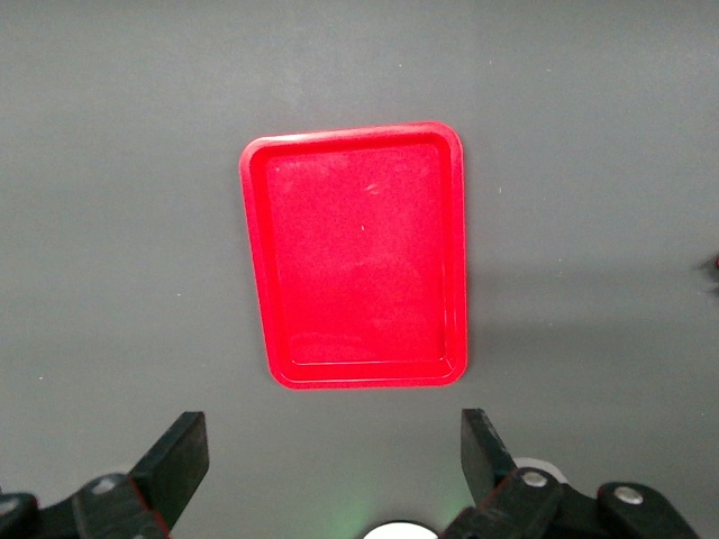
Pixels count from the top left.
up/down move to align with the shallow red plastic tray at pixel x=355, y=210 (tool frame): up by 10.8 centimeters
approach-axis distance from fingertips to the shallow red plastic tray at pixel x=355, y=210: 39.6 centimeters
